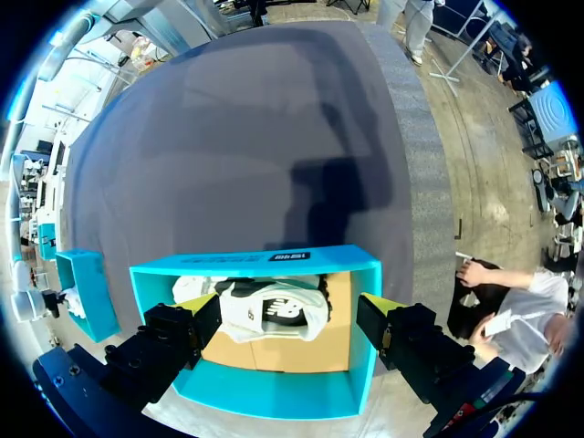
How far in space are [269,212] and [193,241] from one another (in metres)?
0.173

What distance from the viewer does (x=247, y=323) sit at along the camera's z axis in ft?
0.803

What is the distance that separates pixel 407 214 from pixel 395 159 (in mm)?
109

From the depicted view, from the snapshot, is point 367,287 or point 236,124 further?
point 236,124

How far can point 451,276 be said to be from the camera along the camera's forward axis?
30.3 cm

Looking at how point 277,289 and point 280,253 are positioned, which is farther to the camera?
point 280,253

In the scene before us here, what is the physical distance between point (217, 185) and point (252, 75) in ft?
0.906

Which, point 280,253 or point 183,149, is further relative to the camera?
point 183,149

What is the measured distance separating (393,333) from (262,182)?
12.63 inches

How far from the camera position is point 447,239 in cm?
30.7

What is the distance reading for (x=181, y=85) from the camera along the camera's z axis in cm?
36.9

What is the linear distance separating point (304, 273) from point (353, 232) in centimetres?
16.6

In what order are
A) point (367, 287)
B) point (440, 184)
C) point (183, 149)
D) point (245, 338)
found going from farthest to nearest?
1. point (183, 149)
2. point (440, 184)
3. point (245, 338)
4. point (367, 287)

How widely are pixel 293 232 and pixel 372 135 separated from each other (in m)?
0.242

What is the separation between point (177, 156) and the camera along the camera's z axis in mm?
367

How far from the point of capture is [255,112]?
1.133 feet

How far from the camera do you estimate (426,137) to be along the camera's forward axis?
310mm

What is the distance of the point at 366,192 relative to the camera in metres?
0.325

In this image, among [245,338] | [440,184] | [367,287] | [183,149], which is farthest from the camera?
[183,149]

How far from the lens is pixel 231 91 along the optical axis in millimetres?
351

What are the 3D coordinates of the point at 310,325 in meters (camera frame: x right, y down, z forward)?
(0.027, 0.139, 0.236)

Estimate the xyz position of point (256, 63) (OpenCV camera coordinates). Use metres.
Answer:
(-0.082, -0.389, 0.344)

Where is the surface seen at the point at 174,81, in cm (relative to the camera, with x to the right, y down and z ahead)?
(-33.9, -41.5, 37.2)
